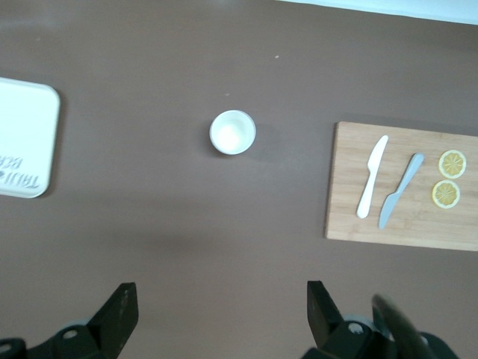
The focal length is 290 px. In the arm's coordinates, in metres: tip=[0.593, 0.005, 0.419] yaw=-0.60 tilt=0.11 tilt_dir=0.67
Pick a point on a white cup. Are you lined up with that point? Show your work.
White cup: pixel (233, 129)
Going straight down, the gripper lands at: (227, 207)
Gap right in the image: about 0.015 m
Gap up in the image: about 0.155 m
Image right, in the arm's axes = (cos(yaw), sin(yaw)) = (cos(-0.60), sin(-0.60)) = (0.825, -0.565)
Image up, in the arm's axes = (-sin(yaw), cos(yaw)) = (0.565, 0.825)
Move = gap right * image right + gap up * image up = 0.015 * (0.825, -0.565) + 0.155 * (0.565, 0.825) = (0.100, 0.119) m
Goal = tip + move = (0.593, 0.005) + (0.100, 0.119) = (0.693, 0.124) m
Length of the move = sqrt(0.100^2 + 0.119^2) = 0.155 m
Lined up (within 0.02 m)? 0.155 >= 0.02, so no
